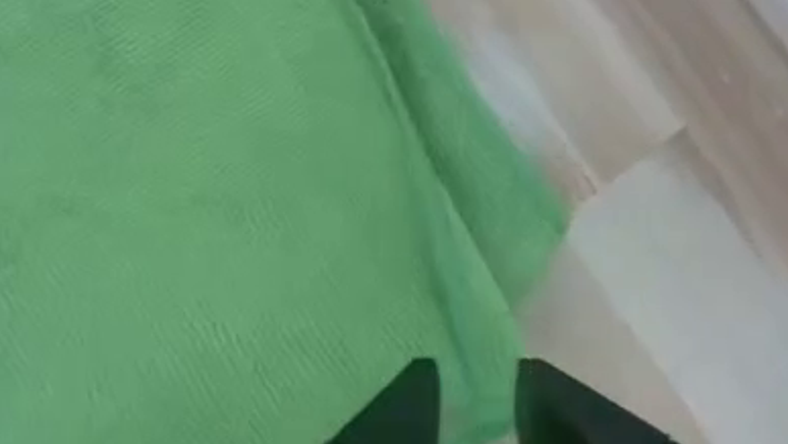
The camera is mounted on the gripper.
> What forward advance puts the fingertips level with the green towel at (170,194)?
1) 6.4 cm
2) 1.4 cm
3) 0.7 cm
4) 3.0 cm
1) 6.4 cm
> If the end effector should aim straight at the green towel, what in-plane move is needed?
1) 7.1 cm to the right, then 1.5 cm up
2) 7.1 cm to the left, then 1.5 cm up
2) 7.1 cm to the left, then 1.5 cm up
